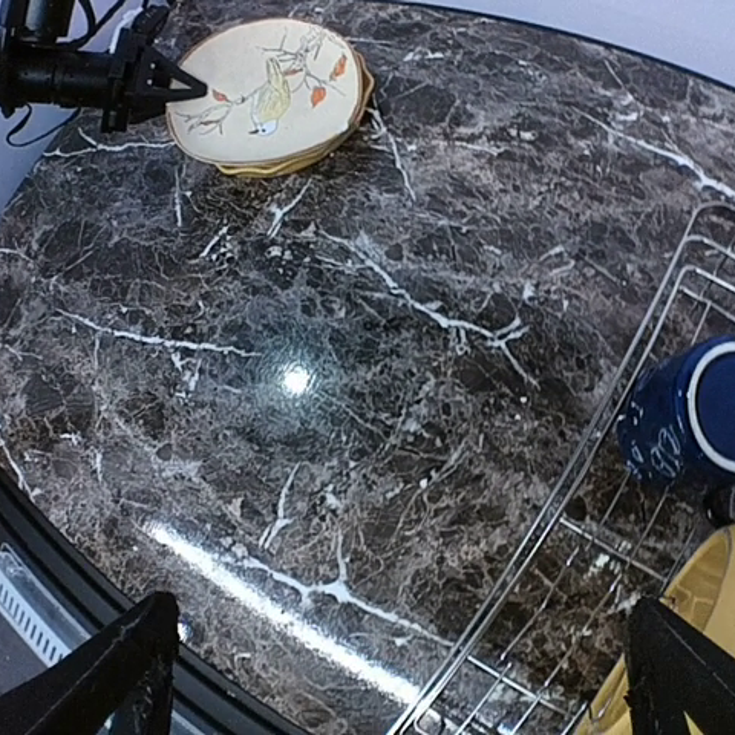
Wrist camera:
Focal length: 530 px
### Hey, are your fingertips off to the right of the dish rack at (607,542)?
Nope.

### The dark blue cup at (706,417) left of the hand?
Nope.

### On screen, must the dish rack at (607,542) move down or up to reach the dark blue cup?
Up.

